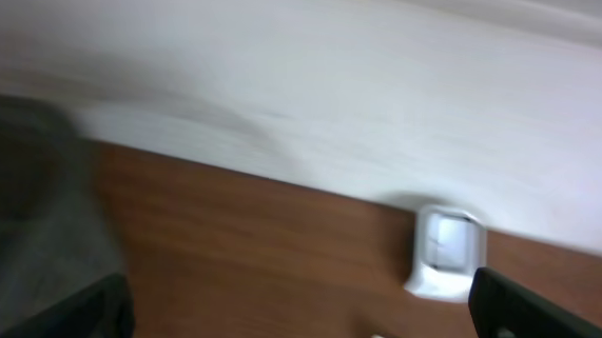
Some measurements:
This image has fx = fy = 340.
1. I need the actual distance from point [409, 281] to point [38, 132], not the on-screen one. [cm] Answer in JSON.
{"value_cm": 62.8}
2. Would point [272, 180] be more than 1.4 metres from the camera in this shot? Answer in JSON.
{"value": false}
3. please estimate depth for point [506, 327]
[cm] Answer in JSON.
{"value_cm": 7.8}
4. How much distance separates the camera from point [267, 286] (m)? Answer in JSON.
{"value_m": 0.503}
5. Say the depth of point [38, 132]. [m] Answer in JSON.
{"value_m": 0.540}
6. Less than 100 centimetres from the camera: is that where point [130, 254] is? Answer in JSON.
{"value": true}
